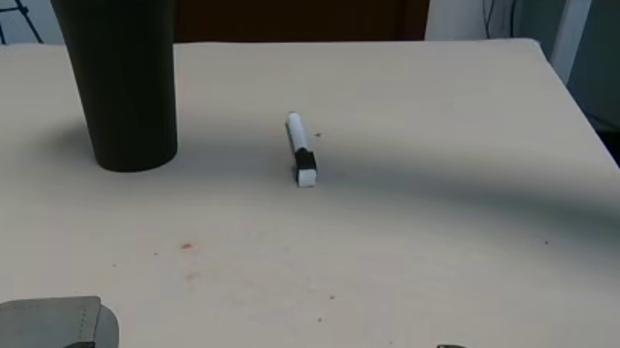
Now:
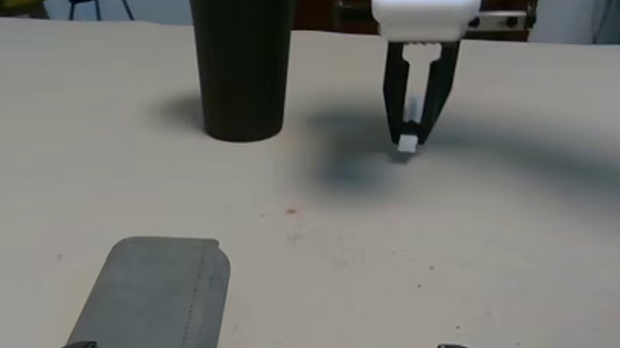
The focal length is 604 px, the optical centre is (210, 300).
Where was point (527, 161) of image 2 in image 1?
[423, 168]
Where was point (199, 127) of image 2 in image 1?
[89, 158]
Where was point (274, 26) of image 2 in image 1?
[151, 52]
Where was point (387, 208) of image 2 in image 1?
[285, 233]
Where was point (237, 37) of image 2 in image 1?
[114, 65]
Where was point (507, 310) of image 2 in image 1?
[410, 338]
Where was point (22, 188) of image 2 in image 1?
out of view
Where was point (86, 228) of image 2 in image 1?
out of view
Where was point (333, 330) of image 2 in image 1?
out of view
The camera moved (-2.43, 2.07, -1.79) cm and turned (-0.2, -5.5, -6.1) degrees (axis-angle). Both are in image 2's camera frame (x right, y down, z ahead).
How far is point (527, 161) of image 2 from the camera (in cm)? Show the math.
In image 1: (423, 168)
Lens distortion: small
Without the rotation = (423, 168) rotated by (0.2, 5.5, 6.1) degrees = (505, 188)
Parallax in y = 188 - 161 = 27 px
Pixels from centre = 188 - 300 = -112 px
Depth = (focal length * move down - pixels from centre * move ahead) / parallax = (604 * 2.07 - (-112) * (-1.79)) / 27 = (1250.28 - 200.48) / 27 = 1049.8 / 27 = 38.9 cm
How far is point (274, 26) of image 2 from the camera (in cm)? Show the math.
In image 1: (151, 52)
Lens distortion: small
Without the rotation = (151, 52) rotated by (0.2, 5.5, 6.1) degrees = (236, 48)
Parallax in x = 236 - 274 = -38 px
Pixels from centre = 236 - 210 = 26 px
Depth = (focal length * move right - pixels from centre * move ahead) / parallax = (604 * (-2.43) - 26 * (-1.79)) / (-38) = (-1467.72 - (-46.54)) / (-38) = -1421.18 / (-38) = 37.4 cm
